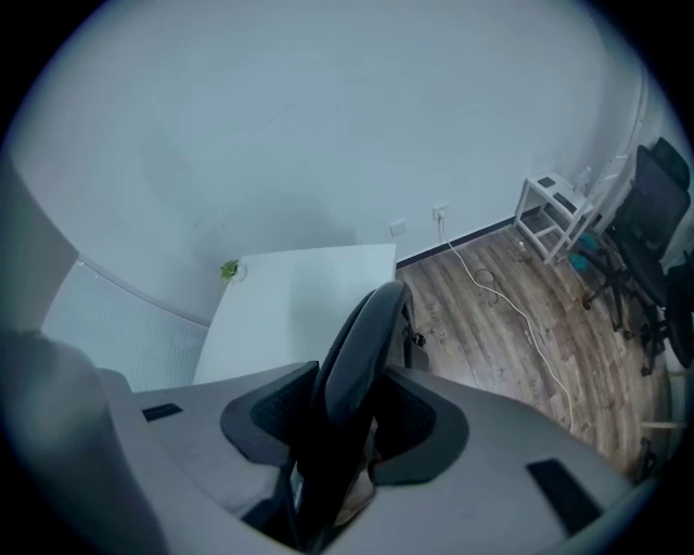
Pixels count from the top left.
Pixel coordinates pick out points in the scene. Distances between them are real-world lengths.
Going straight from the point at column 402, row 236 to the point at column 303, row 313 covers 788 mm.
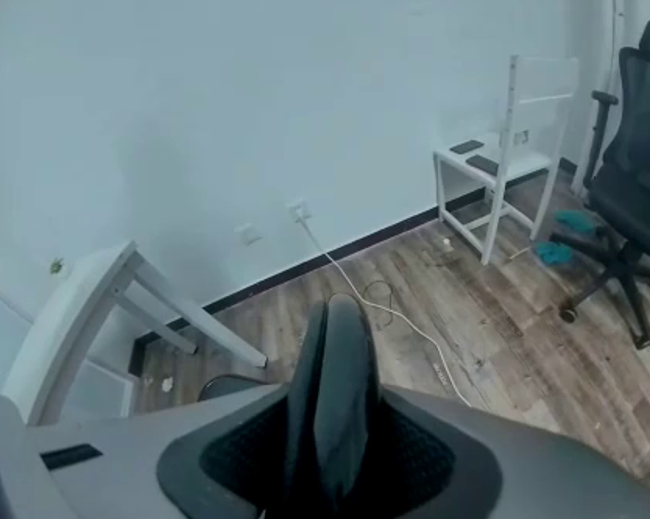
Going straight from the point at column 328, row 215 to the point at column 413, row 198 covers 470 mm.
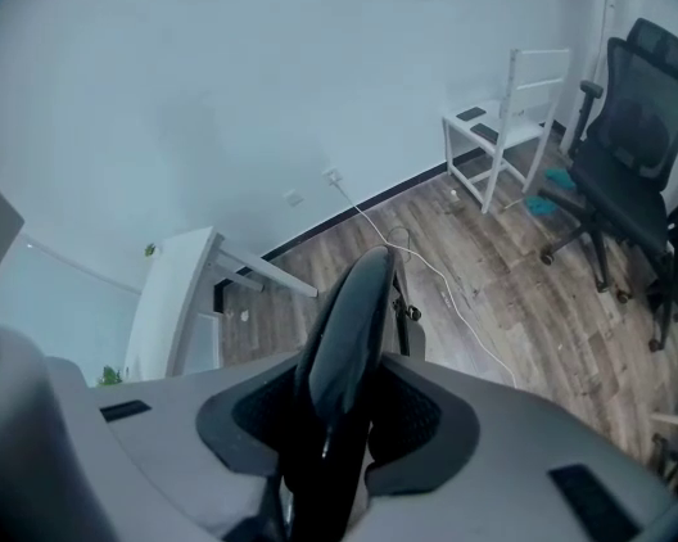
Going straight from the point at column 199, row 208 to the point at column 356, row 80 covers 1054 mm.
